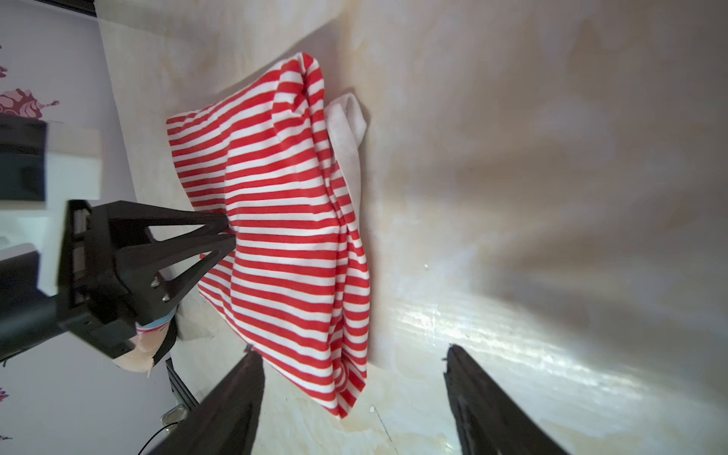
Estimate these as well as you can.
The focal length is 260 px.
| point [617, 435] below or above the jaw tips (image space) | below |
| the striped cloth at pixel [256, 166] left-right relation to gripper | left |
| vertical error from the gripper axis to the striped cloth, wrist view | up 41 millimetres |
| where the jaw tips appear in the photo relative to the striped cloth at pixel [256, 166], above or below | below |
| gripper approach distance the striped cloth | 108 millimetres |
